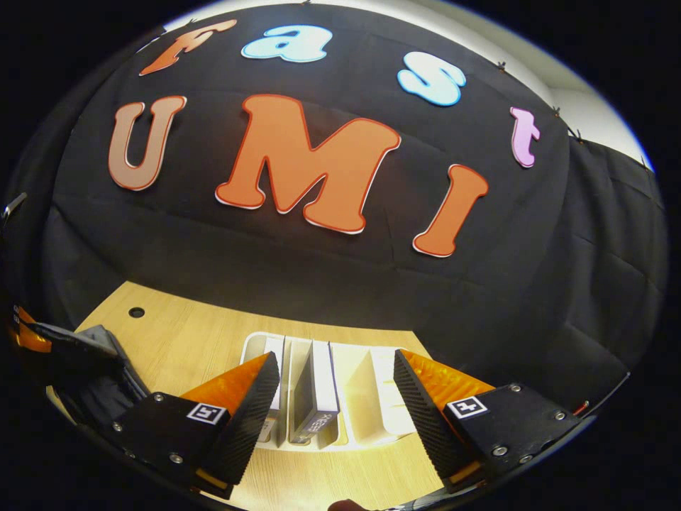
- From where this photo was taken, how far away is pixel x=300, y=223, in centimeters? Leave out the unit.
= 52.6
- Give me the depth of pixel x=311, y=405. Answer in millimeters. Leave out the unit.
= 218
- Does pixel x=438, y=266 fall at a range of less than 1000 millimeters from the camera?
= yes
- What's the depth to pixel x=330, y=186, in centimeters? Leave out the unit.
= 48.2
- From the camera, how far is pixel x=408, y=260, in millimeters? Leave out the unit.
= 621
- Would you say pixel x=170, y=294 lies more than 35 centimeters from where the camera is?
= yes
